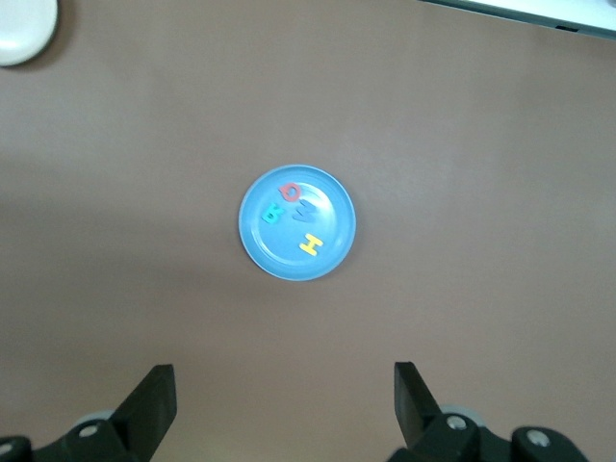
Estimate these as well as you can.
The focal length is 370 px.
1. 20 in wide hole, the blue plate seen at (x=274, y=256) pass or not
yes
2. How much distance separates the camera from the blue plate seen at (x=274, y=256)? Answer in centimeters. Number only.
65.4
